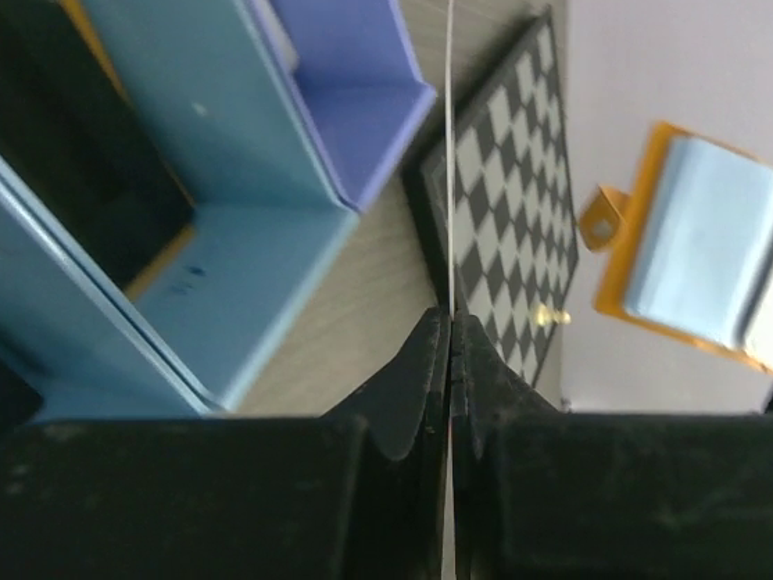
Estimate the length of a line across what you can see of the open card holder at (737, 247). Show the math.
True span: about 9.9 cm
Opposite edges: (687, 341), (754, 159)
Span in pixels = sqrt((754 - 687)^2 + (341 - 159)^2) = 194 px
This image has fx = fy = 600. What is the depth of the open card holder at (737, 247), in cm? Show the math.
Depth = focal length * true span / span in pixels = 600 * 9.9 / 194 = 30.6 cm
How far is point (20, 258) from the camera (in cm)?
11.5
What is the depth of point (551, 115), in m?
0.608
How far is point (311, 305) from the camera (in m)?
0.300
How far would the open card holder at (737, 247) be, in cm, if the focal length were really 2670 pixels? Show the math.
Depth = focal length * true span / span in pixels = 2670 * 9.9 / 194 = 136.3 cm
